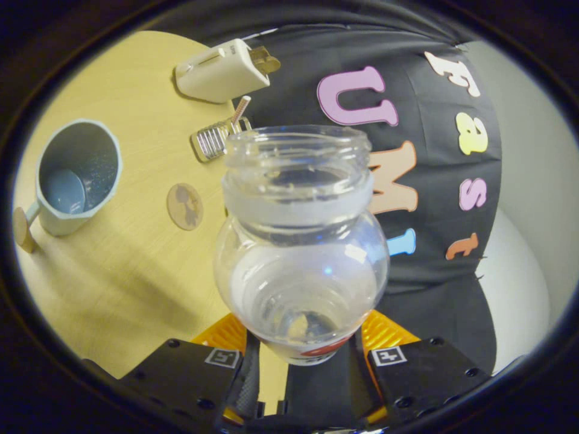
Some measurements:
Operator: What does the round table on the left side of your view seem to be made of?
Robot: Light-coloured wood
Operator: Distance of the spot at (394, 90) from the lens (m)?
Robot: ~0.571 m
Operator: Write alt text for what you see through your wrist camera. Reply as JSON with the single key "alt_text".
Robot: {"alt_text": "Fisheye view of a clear jar in front of a gripper, with a blue mug on a pale round table and colourful letters on black fabric."}
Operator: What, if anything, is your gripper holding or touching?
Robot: A clear, empty jar
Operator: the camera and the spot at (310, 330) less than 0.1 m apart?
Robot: yes
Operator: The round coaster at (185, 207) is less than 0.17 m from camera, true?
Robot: no
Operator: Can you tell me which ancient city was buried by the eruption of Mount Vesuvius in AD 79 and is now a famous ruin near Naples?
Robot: Pompeii
